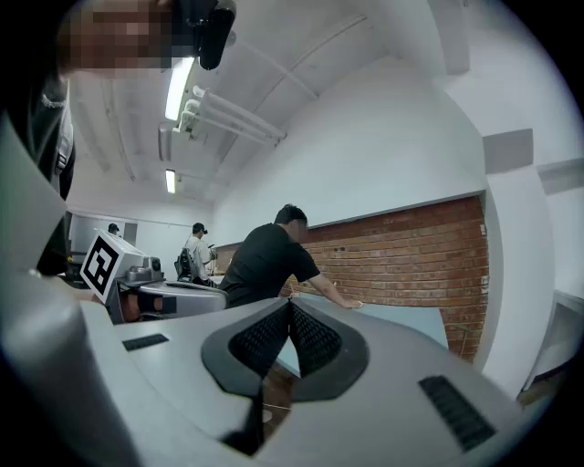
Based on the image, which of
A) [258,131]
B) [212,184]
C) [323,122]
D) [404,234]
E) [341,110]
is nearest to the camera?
[404,234]

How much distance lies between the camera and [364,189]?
923 mm

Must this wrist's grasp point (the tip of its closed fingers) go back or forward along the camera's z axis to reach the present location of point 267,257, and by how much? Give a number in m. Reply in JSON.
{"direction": "forward", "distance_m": 0.564}

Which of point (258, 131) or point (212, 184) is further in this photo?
point (212, 184)

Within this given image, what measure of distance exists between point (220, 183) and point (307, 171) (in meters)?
3.09

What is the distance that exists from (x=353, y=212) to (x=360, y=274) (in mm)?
490

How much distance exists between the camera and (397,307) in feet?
2.48

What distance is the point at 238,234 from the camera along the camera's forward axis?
2535 millimetres

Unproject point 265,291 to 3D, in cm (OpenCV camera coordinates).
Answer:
(-13.7, 29.8, 66.8)

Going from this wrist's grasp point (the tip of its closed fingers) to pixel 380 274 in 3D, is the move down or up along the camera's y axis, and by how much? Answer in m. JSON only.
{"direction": "down", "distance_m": 0.252}

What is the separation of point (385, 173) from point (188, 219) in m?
5.19

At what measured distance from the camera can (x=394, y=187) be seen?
2.517ft

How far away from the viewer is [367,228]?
101.8 cm

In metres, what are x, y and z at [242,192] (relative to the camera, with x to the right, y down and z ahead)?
(-0.997, -0.814, 2.623)

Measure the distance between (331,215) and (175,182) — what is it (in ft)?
14.04

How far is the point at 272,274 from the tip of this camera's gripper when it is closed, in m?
0.59

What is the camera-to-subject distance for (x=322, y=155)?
1234 millimetres

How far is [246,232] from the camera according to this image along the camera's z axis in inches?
89.14

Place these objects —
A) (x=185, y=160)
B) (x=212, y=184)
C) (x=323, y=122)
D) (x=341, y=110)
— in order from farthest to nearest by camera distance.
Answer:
(x=212, y=184), (x=185, y=160), (x=323, y=122), (x=341, y=110)

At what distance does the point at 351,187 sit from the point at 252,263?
902 millimetres

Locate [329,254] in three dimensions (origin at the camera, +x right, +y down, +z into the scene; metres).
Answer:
(0.353, 0.201, 1.248)

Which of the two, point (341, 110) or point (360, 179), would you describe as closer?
point (360, 179)

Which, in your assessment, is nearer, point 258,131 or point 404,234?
point 404,234

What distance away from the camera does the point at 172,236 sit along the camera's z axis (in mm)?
3650

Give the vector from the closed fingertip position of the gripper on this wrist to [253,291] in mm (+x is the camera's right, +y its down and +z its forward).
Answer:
(-185, 235, 534)

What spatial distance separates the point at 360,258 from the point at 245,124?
6.901ft

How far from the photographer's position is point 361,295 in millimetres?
982
